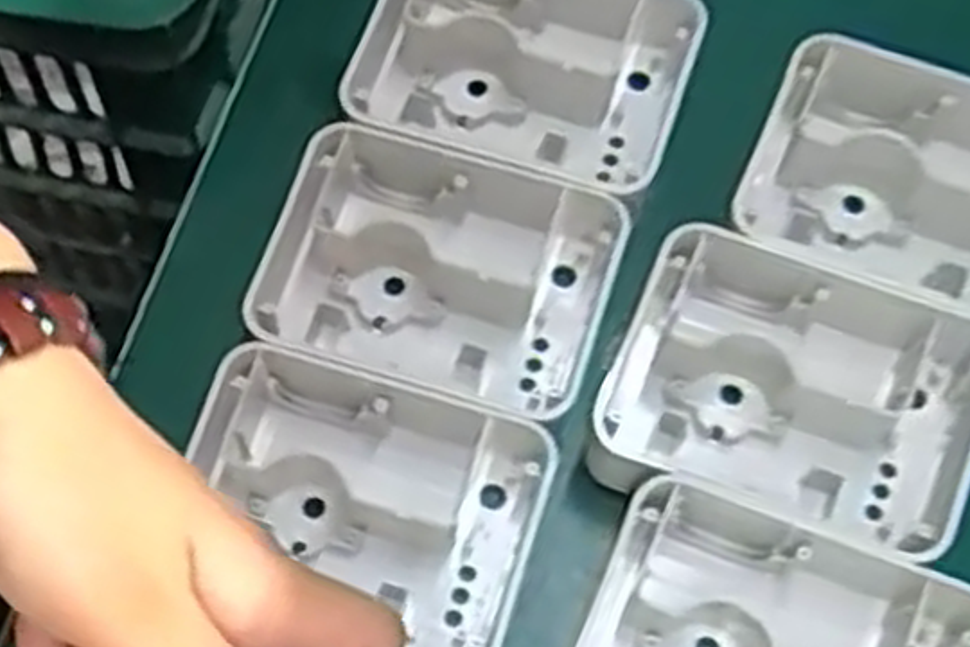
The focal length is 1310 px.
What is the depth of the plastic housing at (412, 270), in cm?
50.6
